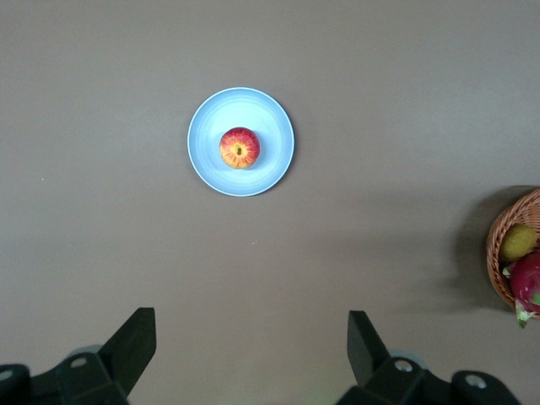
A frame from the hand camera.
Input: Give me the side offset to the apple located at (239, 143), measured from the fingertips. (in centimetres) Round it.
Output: 5 to the left
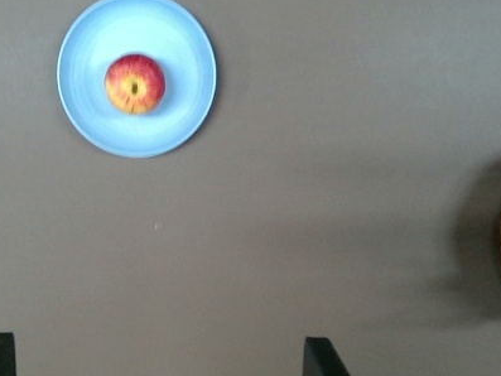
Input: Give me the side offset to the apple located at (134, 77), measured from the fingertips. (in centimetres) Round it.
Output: 6 to the left
